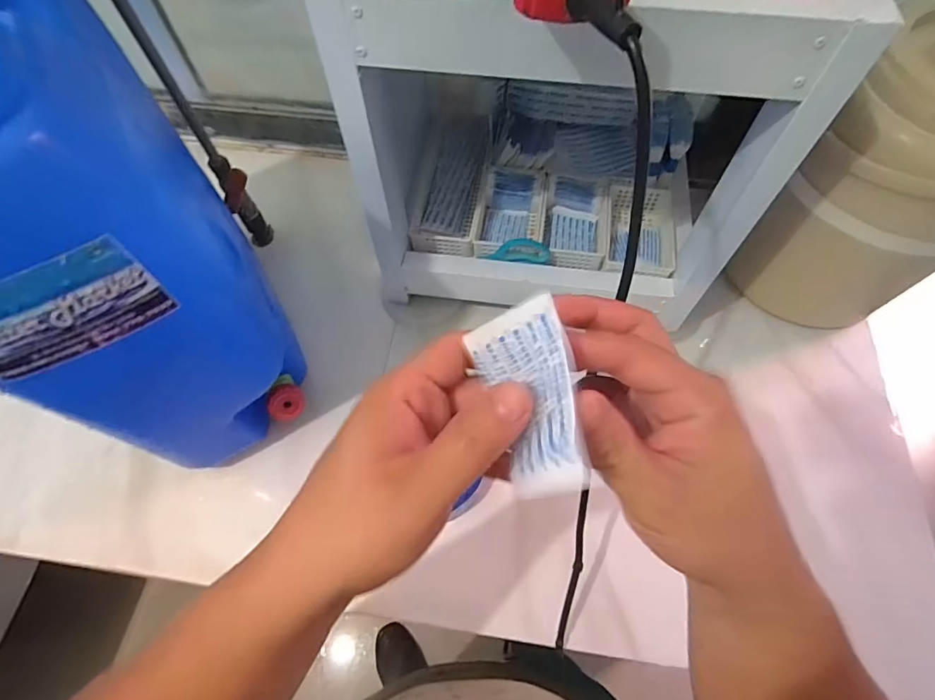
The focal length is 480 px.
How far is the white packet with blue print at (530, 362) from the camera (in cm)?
20.0
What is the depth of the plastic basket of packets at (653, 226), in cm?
56.8
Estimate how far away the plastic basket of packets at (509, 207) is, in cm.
58.3
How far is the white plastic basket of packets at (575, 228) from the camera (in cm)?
57.2
